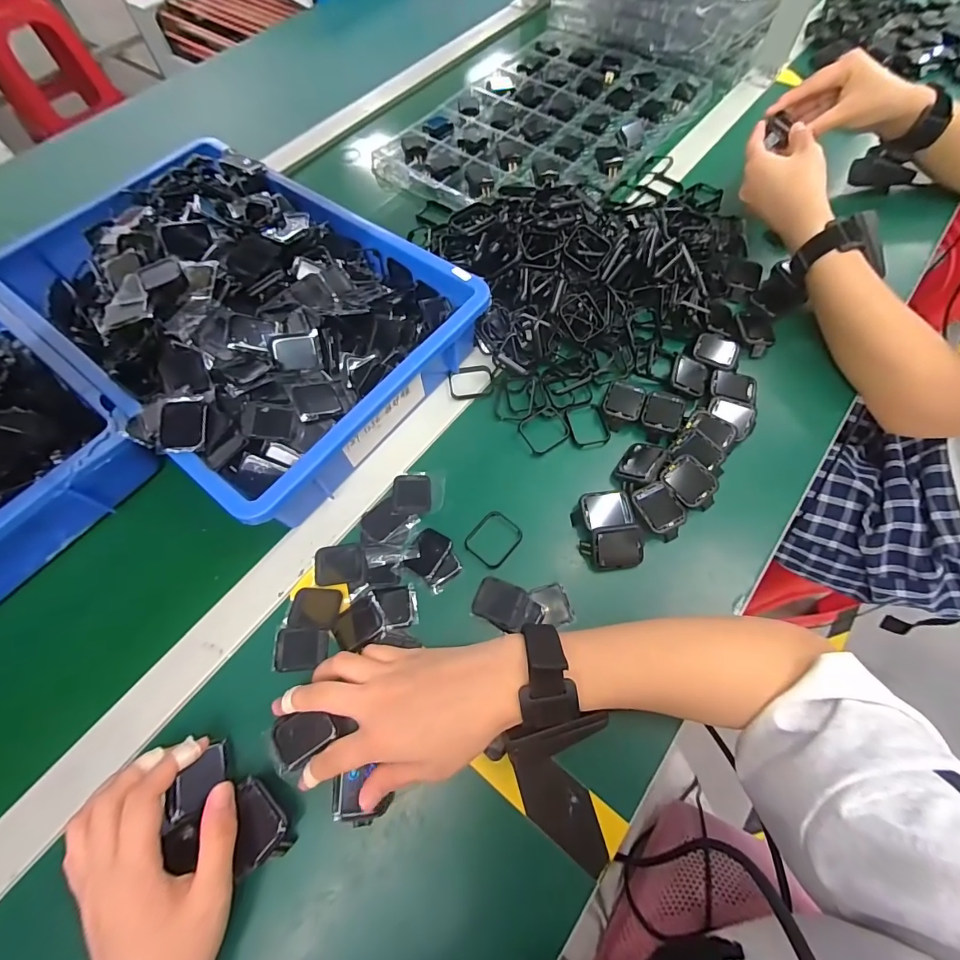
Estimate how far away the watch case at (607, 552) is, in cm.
36.3
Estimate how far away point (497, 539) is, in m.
0.372
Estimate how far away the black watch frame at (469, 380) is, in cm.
44.3
